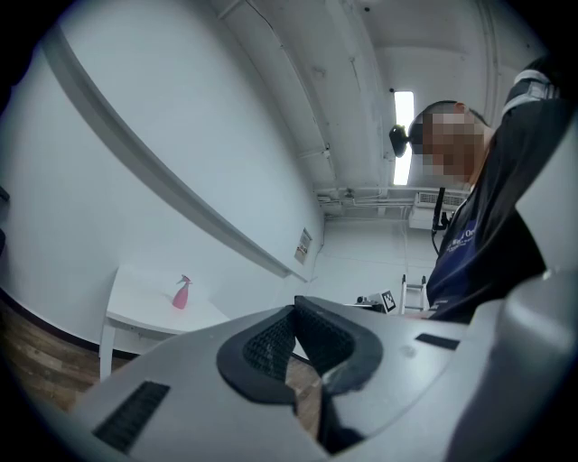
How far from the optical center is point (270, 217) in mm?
1583

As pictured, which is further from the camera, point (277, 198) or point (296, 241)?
point (296, 241)

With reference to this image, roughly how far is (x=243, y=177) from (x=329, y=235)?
2.45 metres

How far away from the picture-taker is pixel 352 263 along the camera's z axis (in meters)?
2.56

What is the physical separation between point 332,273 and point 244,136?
2.66 meters

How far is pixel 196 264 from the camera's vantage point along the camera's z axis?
3.328 feet

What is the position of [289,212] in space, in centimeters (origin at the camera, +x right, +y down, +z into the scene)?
(-4.3, -25.5, 192.7)

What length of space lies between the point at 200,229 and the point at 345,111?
229.4 centimetres

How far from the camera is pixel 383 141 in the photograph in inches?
60.58

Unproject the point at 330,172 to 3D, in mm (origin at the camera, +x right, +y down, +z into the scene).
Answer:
(677, -1015, 2245)

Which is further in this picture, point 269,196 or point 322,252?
point 322,252

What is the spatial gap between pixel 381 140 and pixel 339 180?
110.9cm

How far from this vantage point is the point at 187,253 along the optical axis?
3.109ft

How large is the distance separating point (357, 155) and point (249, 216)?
2.00 metres

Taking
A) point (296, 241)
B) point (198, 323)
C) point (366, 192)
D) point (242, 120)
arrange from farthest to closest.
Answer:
point (366, 192) → point (296, 241) → point (242, 120) → point (198, 323)

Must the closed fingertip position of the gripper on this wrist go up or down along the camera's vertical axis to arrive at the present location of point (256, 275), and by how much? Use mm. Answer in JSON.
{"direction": "down", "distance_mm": 527}

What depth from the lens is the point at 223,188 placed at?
1.04 meters

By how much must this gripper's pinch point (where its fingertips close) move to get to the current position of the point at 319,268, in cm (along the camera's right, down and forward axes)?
(55.9, 75.7, 268.5)

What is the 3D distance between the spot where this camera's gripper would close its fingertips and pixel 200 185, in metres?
1.09

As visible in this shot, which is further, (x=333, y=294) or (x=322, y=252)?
(x=322, y=252)

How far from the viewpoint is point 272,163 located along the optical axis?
1.54 meters

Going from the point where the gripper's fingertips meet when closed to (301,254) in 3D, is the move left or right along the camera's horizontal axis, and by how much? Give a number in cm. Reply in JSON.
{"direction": "right", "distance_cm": 14.5}

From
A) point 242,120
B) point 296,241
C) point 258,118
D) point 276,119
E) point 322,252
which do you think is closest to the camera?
point 242,120

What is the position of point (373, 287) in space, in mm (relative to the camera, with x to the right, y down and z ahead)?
(1466, 1038, 2154)

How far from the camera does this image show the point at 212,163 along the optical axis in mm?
927

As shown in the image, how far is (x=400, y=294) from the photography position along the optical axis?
1872 millimetres

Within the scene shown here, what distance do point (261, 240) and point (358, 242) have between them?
2.18 metres
